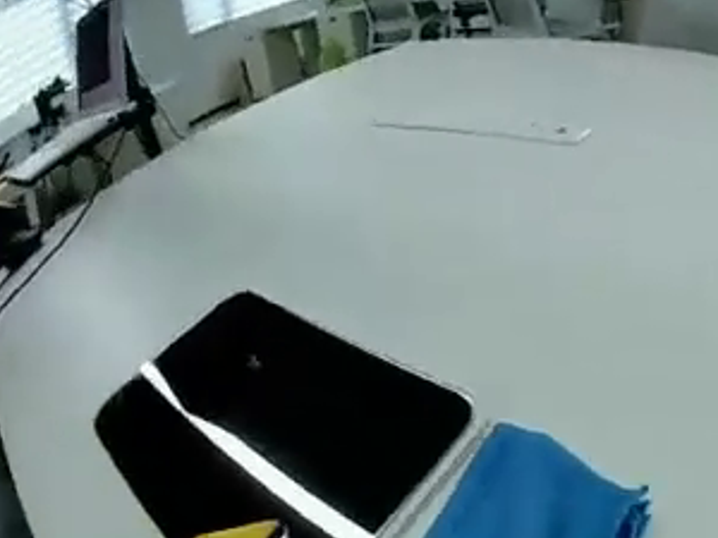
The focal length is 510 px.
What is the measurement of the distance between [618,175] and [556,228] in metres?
0.129

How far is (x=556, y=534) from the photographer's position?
15.9 centimetres

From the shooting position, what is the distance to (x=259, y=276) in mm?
423

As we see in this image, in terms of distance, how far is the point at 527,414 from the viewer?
23.1cm

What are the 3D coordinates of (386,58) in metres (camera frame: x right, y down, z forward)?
(0.050, -0.608, 1.374)

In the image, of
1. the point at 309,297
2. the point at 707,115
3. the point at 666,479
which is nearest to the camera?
the point at 666,479

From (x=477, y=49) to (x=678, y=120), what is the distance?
0.822 m

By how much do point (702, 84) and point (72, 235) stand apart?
3.650ft

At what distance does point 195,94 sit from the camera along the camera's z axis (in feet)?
15.083

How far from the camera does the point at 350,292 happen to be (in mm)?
366

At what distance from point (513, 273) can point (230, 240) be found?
29.5 centimetres

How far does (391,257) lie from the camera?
396mm

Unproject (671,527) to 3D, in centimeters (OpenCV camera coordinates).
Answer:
(12.3, 10.8, 15.7)

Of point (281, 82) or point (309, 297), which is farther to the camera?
point (281, 82)

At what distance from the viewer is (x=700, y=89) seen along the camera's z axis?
694 mm

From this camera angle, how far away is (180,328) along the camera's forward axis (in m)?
0.387

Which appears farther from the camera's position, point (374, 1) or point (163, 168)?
point (374, 1)
